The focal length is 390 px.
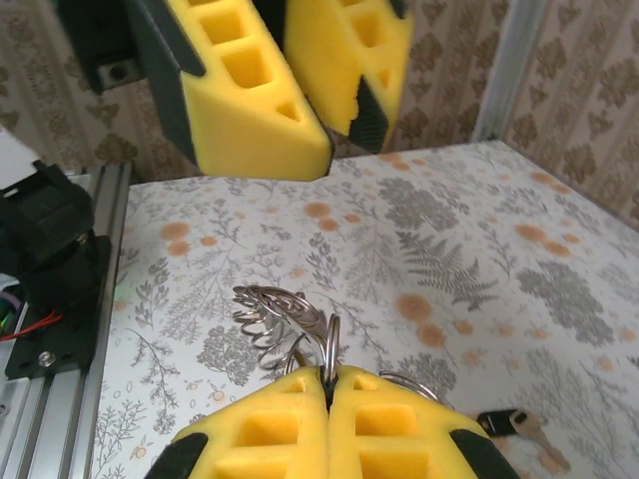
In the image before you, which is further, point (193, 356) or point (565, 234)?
point (565, 234)

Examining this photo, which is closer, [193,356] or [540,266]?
[193,356]

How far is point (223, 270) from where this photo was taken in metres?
0.474

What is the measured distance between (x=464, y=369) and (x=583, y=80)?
559 millimetres

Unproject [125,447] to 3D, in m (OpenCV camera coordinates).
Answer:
(-0.159, 0.168, 0.311)

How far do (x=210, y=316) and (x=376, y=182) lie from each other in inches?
14.12

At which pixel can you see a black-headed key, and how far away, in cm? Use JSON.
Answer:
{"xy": [498, 423], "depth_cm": 33.1}

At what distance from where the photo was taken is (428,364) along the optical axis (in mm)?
379

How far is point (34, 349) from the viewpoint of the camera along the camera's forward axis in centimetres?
36.8

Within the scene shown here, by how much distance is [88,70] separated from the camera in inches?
5.19

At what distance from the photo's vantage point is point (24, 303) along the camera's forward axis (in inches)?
16.87

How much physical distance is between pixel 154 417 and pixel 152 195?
0.370 metres

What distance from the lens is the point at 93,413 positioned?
13.12 inches

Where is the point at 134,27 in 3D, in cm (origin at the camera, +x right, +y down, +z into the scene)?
(-4.9, -5.5, 10.1)

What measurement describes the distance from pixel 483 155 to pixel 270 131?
731mm

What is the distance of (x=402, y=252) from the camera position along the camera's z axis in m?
0.510

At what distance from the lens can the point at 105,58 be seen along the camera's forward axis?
12.9 centimetres
